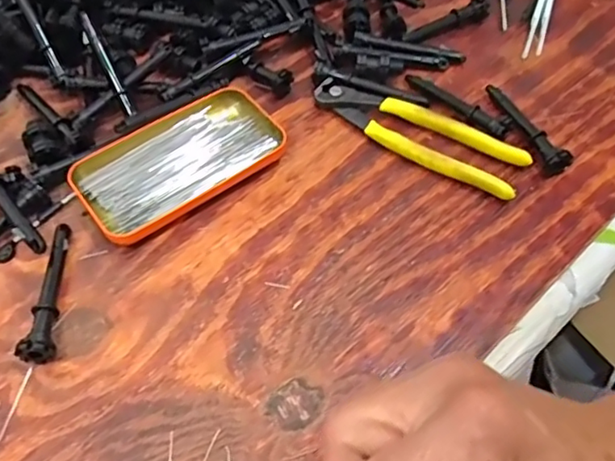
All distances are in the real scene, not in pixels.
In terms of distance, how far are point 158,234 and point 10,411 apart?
13.8cm

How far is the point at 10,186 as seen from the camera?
1.312ft

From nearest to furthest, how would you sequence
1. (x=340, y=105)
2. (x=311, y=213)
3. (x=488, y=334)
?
(x=488, y=334) < (x=311, y=213) < (x=340, y=105)

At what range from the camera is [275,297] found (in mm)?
373

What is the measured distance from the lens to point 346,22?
1.696 feet

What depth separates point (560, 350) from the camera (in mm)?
1082

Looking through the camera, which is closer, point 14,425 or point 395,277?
point 14,425

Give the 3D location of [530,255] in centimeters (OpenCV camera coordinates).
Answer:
(14.9, 1.6, 39.4)

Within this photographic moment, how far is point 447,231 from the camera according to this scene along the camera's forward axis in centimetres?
40.4

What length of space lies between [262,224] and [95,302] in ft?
0.391

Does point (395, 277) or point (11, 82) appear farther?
point (11, 82)

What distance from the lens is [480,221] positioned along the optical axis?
40.8 centimetres

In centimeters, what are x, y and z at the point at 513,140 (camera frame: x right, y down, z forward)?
(15.8, -6.9, 45.2)

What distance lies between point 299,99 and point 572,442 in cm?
33.3

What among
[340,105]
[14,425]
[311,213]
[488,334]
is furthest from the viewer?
[340,105]

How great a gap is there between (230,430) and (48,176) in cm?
21.9

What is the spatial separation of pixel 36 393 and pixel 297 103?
0.279m

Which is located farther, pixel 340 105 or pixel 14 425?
pixel 340 105

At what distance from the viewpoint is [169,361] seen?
0.348m

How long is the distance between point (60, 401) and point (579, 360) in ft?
3.168

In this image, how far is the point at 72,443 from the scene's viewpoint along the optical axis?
12.60 inches

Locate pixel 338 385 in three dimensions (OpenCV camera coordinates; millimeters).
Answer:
(18, 90, 340)

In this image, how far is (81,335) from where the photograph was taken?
0.356 m
